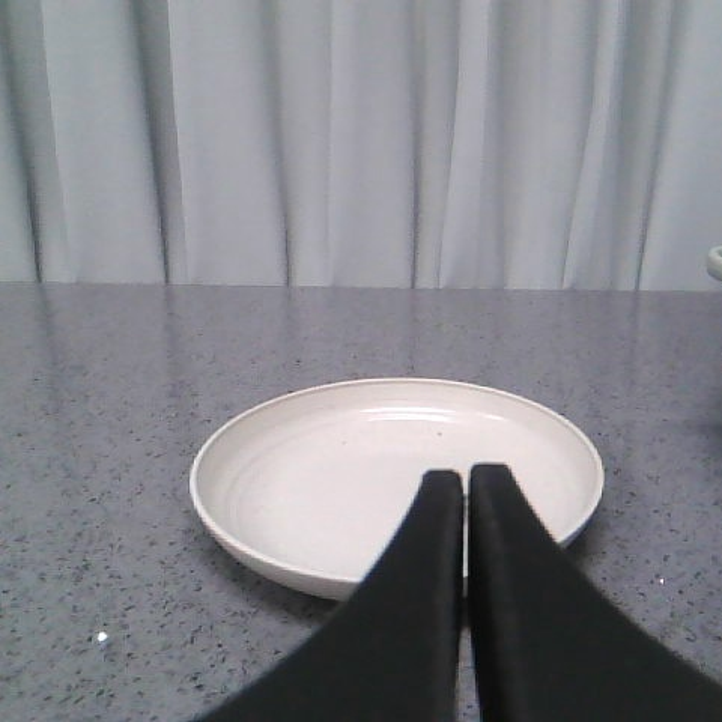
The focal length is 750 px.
Question: Would moving the gripper 5 in in its pointing direction leave it still before the white plate at [301, 453]? True or false?
Answer: true

Question: Tell me whether the white plate at [301, 453] is left or right of the end effector.
Answer: left

